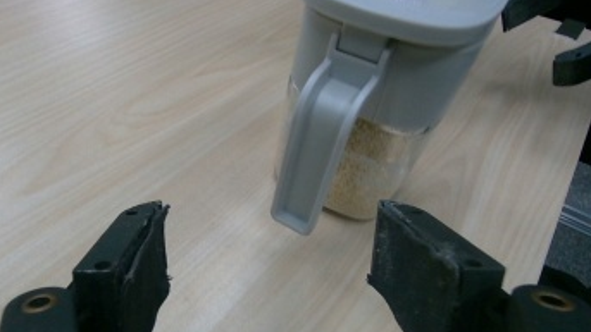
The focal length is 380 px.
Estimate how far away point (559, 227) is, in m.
1.13
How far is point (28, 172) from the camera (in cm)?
21.9
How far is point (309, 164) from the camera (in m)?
0.16
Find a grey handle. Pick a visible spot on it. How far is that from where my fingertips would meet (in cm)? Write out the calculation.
Where the fingertips would meet: at (273, 224), depth ≈ 11.4 cm
Grey handle: at (311, 148), depth ≈ 15.1 cm
Forward = object depth - fingertip depth = 15.1 - 11.4 = 3.7 cm
Right of the fingertips ≈ 1.8 cm
Down from the fingertips ≈ -2.8 cm
Total distance = √(forward² + right² + down²) = √(3.7² + 1.8² + (-2.8)²) = 5.0 cm
